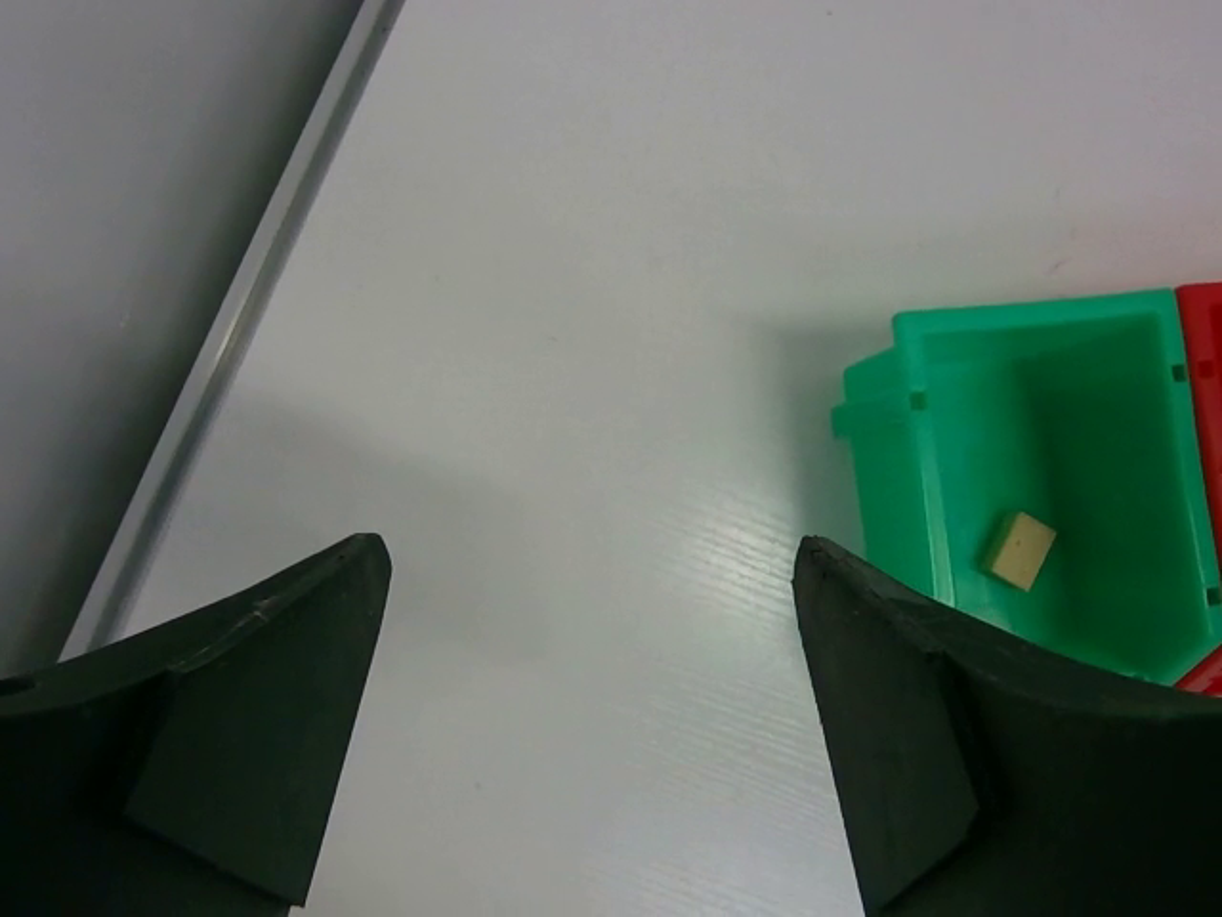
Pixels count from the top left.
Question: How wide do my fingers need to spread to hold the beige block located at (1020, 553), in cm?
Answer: about 2.5 centimetres

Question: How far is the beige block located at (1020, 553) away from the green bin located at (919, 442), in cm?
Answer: about 11.0 centimetres

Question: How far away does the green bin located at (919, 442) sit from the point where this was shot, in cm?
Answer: about 27.1 centimetres

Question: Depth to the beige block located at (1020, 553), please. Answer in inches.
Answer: about 13.3 inches

